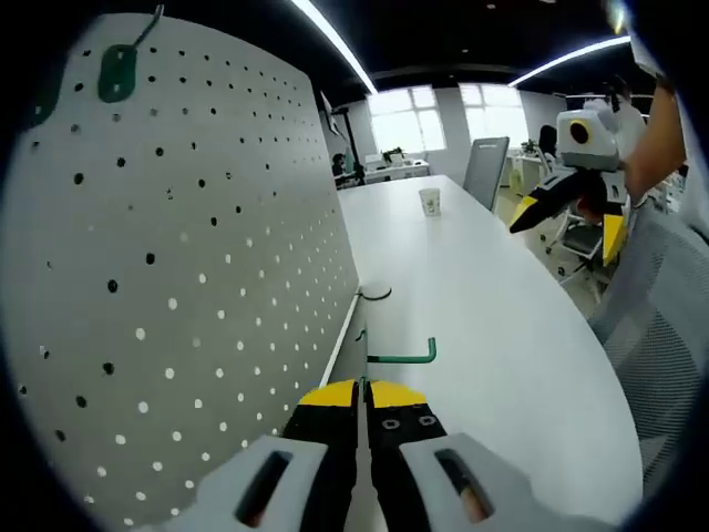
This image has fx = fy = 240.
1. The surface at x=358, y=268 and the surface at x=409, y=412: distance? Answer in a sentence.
They're about 43 cm apart.
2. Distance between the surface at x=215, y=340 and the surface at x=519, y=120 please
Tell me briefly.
approx 665 cm
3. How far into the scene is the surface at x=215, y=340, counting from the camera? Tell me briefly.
Somewhere near 12 cm.
